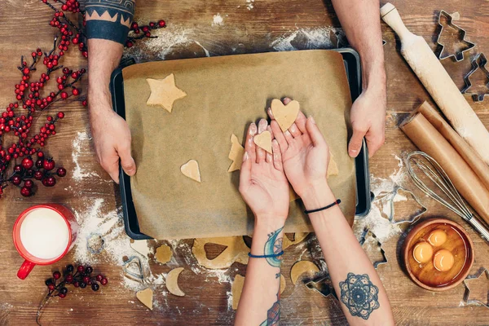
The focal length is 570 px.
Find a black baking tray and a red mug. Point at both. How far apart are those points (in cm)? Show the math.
Black baking tray: pixel (359, 160), depth ~ 95.2 cm
Red mug: pixel (45, 238), depth ~ 96.8 cm
Offset in the image plane ~ 55.1 cm
Depth offset = 96.8 - 95.2 = 1.6 cm
Distance = sqrt(offset in the image plane**2 + depth offset**2) = sqrt(55.1**2 + 1.6**2) = 55.1 cm
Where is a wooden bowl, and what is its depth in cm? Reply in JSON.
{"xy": [451, 244], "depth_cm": 97.9}
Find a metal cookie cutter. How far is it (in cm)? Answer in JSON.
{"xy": [460, 37], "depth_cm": 101.9}
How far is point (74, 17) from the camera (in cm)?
103.7
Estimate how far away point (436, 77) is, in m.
0.980
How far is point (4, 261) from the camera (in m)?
1.036
